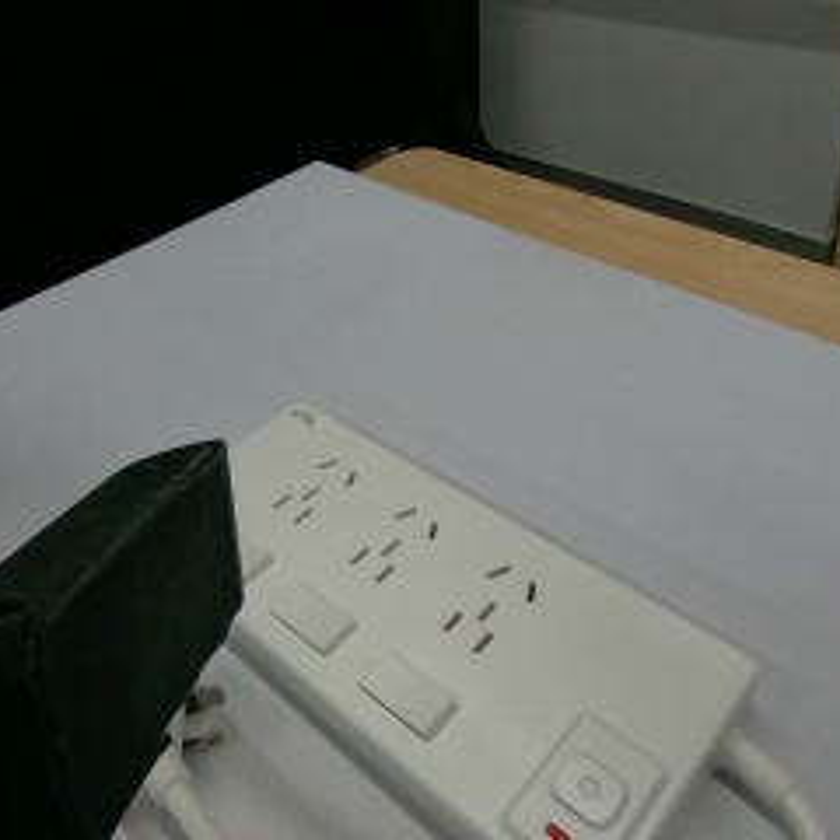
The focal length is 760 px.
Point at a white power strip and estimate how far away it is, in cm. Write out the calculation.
Pixel: (537, 701)
Endpoints: (377, 775), (520, 526)
Size in the image = √((520 − 377)² + (775 − 526)²) = 287 px
Actual size ≈ 8.9 cm
Depth = focal length × actual size / size in the image = 760 × 8.9 / 287 = 23.6 cm
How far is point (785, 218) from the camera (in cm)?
145.1
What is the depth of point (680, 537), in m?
0.285
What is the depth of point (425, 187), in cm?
58.1
